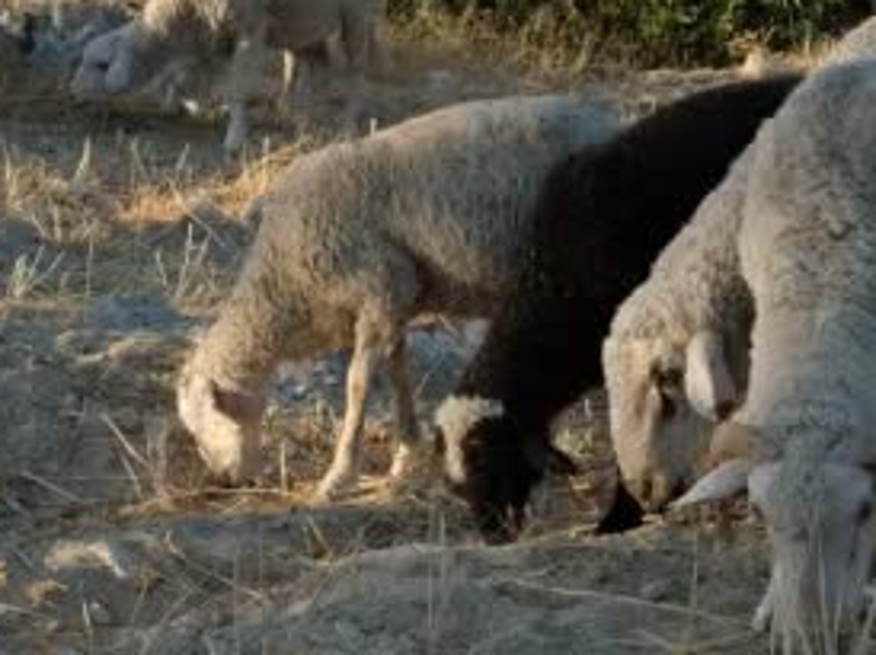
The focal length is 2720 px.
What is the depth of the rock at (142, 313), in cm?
1043.8
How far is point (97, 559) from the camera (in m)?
7.48
